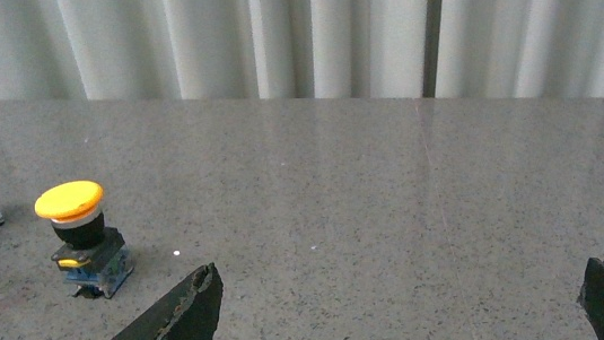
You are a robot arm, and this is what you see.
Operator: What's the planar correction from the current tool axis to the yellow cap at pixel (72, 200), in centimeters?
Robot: left 18.9 cm / down 8.9 cm
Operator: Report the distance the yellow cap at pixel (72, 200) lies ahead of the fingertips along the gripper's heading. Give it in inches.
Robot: 6.5 in
